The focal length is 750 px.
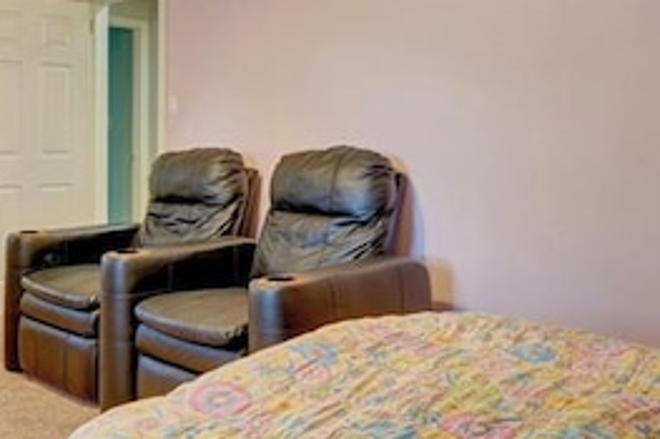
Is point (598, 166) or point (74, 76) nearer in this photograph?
point (598, 166)

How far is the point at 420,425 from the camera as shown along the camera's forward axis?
1.42 metres

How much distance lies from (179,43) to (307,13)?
99 centimetres

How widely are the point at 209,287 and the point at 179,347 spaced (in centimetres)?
52

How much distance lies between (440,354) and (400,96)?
1676 millimetres

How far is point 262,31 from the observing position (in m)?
3.77

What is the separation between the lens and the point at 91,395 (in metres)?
3.24

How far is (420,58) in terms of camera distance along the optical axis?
125 inches

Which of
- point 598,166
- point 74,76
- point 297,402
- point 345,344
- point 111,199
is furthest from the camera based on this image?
point 111,199

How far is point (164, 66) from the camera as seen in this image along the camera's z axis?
4.29 meters

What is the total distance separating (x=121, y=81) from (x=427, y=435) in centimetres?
548

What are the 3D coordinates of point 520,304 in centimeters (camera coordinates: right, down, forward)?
(73, 31, 299)

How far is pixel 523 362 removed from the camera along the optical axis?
1.79 meters

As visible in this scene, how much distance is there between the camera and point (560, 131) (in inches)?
110

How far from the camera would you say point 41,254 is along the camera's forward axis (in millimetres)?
3580

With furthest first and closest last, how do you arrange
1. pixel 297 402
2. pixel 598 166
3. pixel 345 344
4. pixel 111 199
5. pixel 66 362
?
pixel 111 199
pixel 66 362
pixel 598 166
pixel 345 344
pixel 297 402

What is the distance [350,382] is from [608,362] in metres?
0.63

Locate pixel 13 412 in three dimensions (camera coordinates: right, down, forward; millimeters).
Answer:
(-1295, 772, 3133)

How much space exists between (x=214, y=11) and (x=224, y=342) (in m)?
2.07

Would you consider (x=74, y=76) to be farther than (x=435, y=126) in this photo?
Yes

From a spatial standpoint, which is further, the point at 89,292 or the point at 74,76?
the point at 74,76

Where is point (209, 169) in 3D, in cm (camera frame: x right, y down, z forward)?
(-61, -26, 372)

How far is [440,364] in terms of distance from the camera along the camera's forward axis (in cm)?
175
